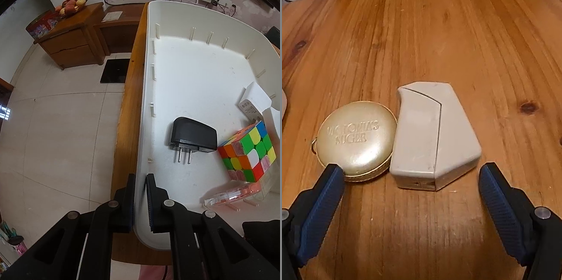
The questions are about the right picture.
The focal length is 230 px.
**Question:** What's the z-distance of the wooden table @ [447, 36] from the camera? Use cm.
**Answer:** 21.3 centimetres

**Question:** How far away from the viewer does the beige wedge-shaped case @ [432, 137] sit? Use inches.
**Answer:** 4.7 inches

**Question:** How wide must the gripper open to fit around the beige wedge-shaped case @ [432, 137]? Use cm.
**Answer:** 4.4 centimetres

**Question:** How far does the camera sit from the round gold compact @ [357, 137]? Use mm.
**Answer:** 133 millimetres

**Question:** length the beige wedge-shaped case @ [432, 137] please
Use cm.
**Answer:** 6.4 centimetres

